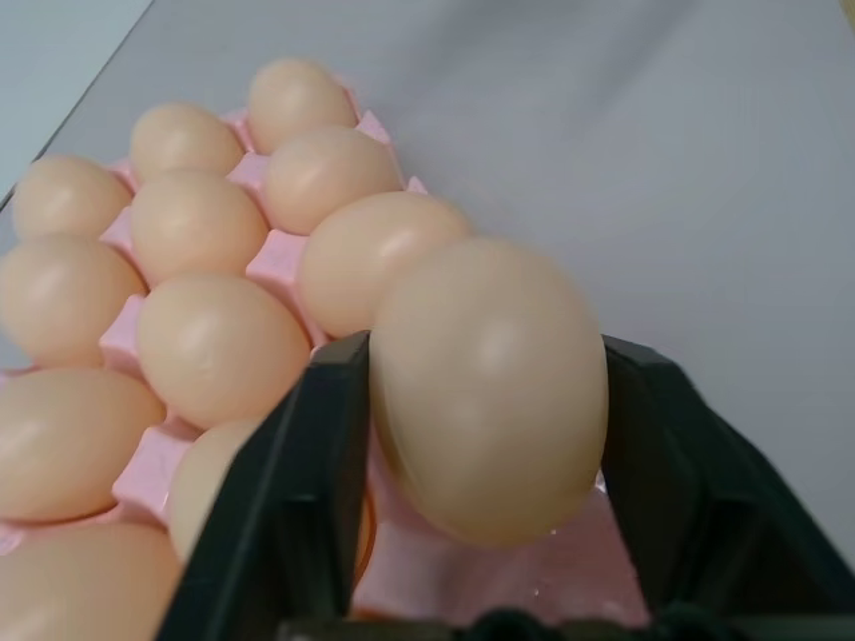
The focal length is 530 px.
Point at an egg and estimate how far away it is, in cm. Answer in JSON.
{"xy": [490, 386], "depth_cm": 7.5}
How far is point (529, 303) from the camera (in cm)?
8.0
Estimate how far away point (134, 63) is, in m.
0.30
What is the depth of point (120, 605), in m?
0.10
